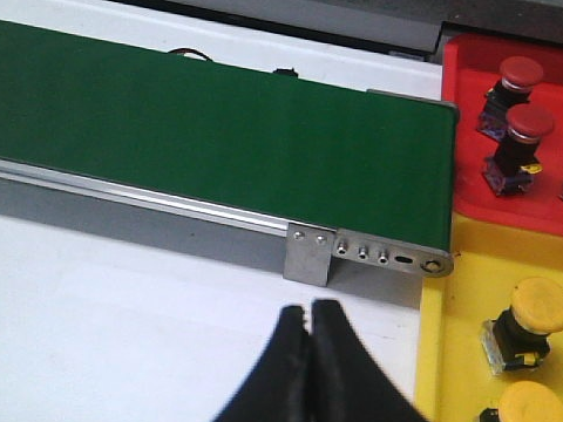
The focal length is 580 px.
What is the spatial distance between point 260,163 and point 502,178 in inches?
8.41

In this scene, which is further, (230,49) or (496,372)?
(230,49)

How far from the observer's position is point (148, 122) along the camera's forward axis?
1.450 feet

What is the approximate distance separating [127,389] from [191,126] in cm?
19.2

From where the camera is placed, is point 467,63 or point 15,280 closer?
point 15,280

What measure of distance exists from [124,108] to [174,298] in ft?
0.49

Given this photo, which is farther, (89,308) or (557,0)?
(557,0)

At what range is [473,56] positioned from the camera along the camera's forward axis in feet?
1.97

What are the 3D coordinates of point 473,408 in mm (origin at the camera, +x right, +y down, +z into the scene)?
(127, 131, 386)

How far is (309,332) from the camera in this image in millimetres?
101

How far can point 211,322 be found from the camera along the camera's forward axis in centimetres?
42.0

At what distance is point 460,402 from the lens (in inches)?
15.28

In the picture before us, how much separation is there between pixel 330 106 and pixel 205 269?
163 mm

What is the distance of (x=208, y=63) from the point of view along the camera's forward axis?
48.9 centimetres

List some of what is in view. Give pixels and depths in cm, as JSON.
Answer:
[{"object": "yellow tray", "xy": [449, 393], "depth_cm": 39.2}]

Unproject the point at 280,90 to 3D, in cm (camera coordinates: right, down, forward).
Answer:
(0.0, -9.9, 47.3)

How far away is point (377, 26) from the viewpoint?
0.61m

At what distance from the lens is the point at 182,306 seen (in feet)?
1.40
